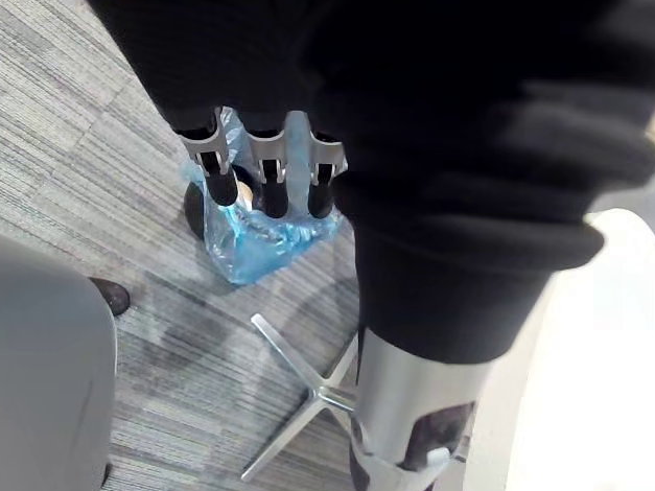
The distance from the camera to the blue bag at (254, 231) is 41.4 cm.
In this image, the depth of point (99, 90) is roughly 56.1 cm.
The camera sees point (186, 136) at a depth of 12.8 cm.
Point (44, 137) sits 51.4 cm from the camera.
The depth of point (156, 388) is 57.2 cm.
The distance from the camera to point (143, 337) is 56.7 cm.
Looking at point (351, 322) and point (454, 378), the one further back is point (351, 322).
